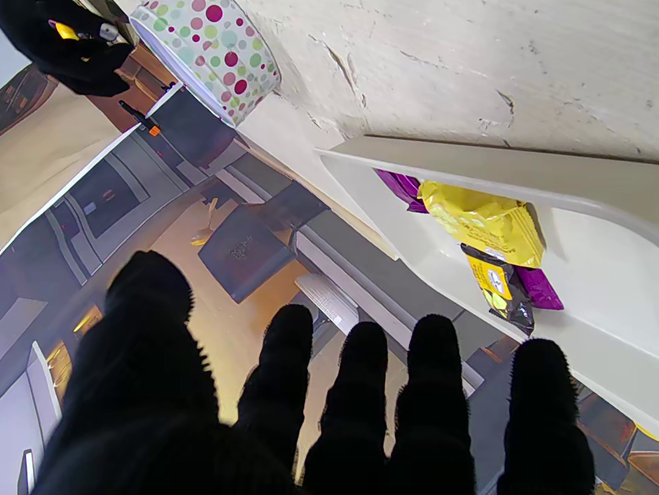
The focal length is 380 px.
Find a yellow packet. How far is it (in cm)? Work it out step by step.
Location: (487, 221)
Edge pixels: (430, 213), (539, 237)
Span in pixels = √((539 - 430)² + (237 - 213)²) = 112 px
True span ≈ 7.0 cm
Distance from the camera = focal length × true span / span in pixels = 380 × 7.0 / 112 = 23.8 cm
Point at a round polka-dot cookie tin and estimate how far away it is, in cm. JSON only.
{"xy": [200, 33], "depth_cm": 31.7}
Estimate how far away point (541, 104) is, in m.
0.16
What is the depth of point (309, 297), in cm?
62.6
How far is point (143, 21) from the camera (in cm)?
31.2
